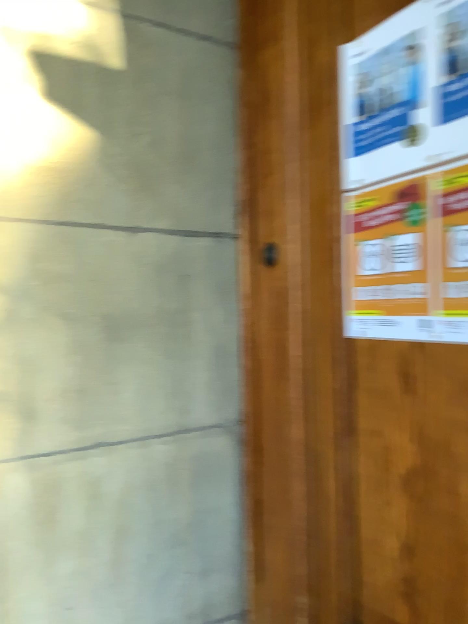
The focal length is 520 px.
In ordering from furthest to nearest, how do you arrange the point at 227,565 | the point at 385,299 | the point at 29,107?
the point at 227,565
the point at 29,107
the point at 385,299

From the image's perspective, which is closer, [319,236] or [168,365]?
[319,236]

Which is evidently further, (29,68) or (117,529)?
(117,529)

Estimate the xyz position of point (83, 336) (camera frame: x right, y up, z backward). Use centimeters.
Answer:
(-34, -7, -117)

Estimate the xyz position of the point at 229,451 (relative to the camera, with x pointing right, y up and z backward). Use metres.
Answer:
(-0.01, -0.39, -1.38)

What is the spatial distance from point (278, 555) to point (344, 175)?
96 cm

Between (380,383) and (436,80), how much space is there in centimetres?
56

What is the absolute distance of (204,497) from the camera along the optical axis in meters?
1.34

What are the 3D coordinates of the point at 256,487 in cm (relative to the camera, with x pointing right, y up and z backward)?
(6, -49, -139)

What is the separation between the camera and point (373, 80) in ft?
3.35

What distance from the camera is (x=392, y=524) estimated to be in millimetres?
988

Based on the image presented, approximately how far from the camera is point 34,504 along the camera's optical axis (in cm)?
111

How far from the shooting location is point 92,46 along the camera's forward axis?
118cm

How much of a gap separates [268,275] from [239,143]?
0.37 m

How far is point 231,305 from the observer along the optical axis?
4.56ft

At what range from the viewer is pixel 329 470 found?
1153 millimetres

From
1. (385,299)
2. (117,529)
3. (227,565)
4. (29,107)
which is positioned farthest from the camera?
(227,565)

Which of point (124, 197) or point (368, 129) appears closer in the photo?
point (368, 129)

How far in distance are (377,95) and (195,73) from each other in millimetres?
531

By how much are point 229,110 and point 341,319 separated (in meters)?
0.68

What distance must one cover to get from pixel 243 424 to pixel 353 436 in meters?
0.40

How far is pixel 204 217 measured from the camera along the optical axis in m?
1.34

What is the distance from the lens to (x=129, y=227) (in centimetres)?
123
